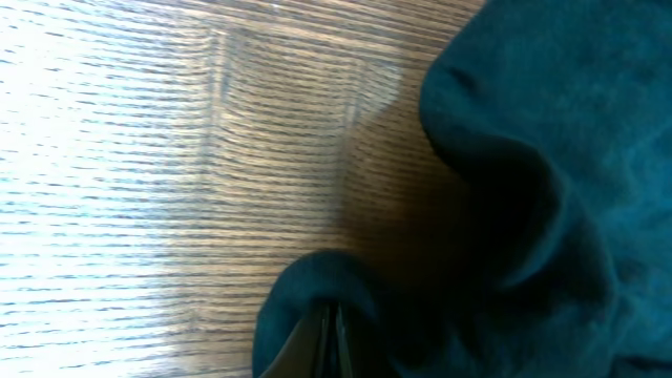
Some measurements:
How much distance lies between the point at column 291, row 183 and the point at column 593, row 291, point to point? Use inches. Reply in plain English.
approx 4.3 inches
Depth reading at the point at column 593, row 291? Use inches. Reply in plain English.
Close to 4.5 inches.
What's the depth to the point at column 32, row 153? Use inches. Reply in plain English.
Somewhere near 3.0 inches.
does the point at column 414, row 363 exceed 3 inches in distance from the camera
yes
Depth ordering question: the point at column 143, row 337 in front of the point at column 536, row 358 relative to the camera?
yes
